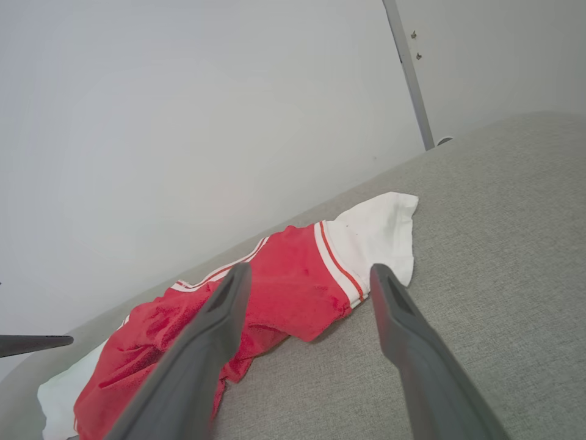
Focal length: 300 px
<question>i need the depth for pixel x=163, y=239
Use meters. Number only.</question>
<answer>0.632</answer>
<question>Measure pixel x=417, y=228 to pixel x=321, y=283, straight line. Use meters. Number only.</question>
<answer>0.114</answer>
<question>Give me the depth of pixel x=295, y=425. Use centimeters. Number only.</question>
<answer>21.2</answer>
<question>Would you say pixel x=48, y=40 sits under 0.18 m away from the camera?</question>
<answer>no</answer>
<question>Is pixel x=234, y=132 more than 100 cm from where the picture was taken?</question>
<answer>no</answer>
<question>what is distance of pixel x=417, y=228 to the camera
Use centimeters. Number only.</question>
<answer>29.9</answer>
